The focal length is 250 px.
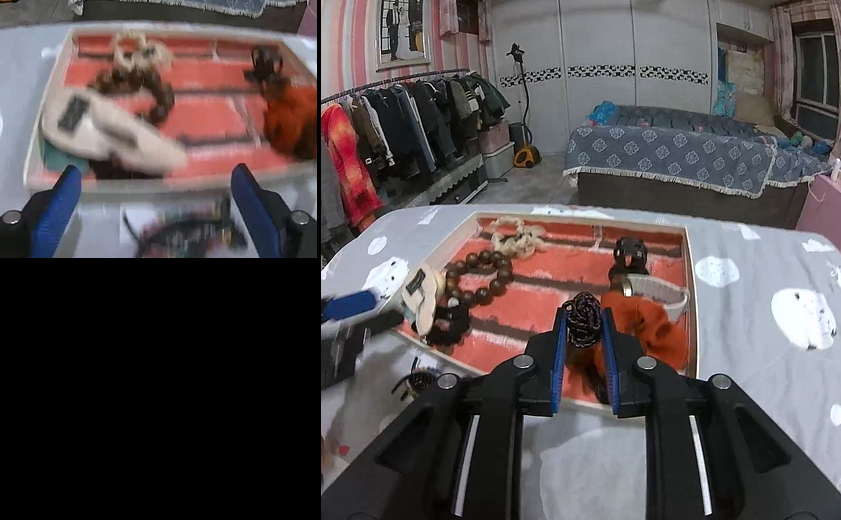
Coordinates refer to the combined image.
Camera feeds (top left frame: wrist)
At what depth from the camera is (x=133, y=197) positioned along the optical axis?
0.183m

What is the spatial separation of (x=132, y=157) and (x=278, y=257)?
125mm

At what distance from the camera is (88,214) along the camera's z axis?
18.6cm

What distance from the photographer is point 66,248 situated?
0.539 feet

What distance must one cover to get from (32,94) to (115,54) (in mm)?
115

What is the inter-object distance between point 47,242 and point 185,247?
0.125 m

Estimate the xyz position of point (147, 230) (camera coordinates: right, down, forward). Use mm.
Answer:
(-8, 78, 183)

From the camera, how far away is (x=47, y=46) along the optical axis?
33.8cm

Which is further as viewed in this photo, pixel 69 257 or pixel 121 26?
pixel 121 26

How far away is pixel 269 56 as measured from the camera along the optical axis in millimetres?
295

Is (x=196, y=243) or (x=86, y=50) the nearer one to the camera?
(x=196, y=243)

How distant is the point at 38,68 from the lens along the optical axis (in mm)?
301

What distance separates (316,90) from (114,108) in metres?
0.212

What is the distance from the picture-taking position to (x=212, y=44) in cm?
36.3

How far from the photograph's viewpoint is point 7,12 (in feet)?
6.951

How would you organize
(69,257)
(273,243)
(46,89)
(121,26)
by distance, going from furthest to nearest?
(121,26) → (46,89) → (69,257) → (273,243)

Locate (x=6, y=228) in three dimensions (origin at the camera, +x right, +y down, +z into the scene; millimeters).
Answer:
(-50, 35, 69)
